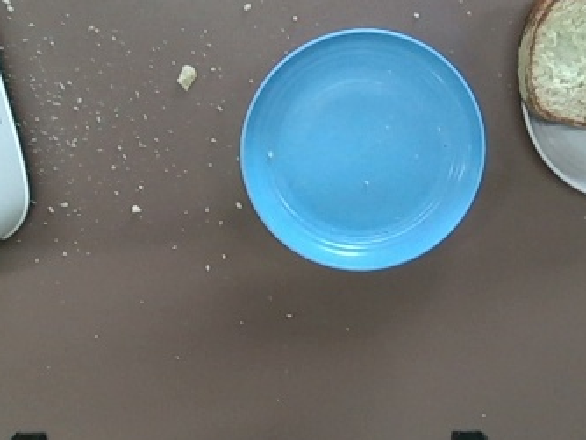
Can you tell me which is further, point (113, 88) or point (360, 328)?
point (360, 328)

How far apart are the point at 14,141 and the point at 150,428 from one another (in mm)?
288

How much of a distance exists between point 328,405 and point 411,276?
144 mm

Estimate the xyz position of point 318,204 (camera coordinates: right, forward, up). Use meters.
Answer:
(0.021, 0.576, 0.014)

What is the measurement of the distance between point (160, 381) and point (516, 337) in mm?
324

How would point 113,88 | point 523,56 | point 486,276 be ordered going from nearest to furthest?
point 523,56, point 113,88, point 486,276

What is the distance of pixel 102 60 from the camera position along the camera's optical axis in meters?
0.55

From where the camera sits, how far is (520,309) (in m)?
0.60

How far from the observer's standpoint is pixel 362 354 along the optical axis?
0.62 meters

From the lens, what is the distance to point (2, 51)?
55.0 cm

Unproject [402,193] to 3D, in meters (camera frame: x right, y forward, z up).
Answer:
(0.092, 0.573, 0.022)

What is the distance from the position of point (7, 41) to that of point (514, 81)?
41.7 centimetres

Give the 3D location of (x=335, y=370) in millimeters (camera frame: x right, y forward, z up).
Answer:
(39, 622, -136)

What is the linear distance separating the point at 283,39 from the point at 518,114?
0.20m

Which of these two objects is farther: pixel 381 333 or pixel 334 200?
pixel 381 333

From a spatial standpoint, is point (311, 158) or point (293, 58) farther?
point (311, 158)

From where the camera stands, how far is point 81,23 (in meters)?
0.55

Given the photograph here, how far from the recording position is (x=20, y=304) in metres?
0.61

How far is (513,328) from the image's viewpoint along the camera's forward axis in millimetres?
610

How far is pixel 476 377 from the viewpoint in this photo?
622 mm

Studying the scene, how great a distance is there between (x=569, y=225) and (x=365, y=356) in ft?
0.70

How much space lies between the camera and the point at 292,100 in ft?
1.81

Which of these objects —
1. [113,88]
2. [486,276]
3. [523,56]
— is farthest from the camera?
[486,276]
